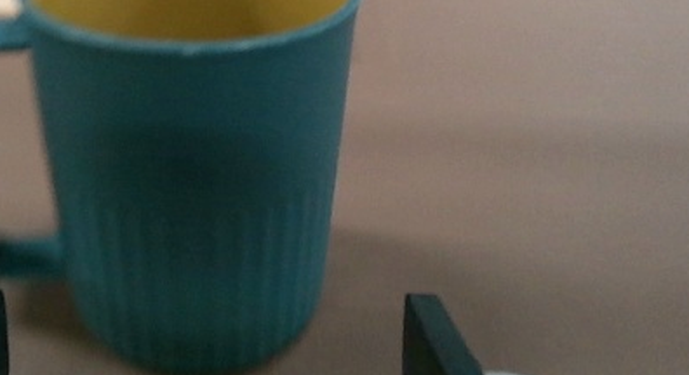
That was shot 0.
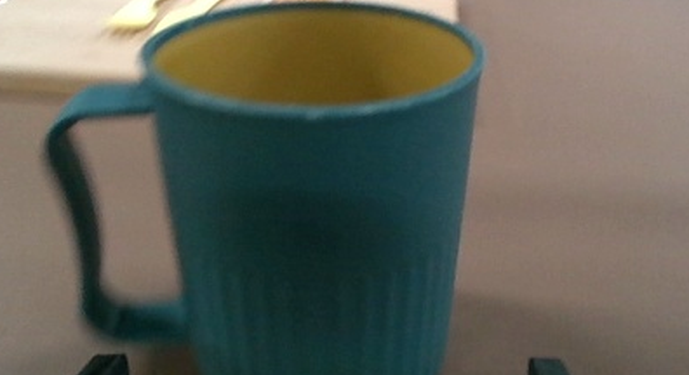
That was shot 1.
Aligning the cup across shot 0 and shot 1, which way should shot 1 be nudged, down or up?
up
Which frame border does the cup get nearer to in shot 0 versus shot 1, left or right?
left
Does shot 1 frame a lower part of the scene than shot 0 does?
no
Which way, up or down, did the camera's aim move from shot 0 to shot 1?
up
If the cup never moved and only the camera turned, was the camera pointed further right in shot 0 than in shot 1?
yes
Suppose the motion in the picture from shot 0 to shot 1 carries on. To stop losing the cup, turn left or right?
right
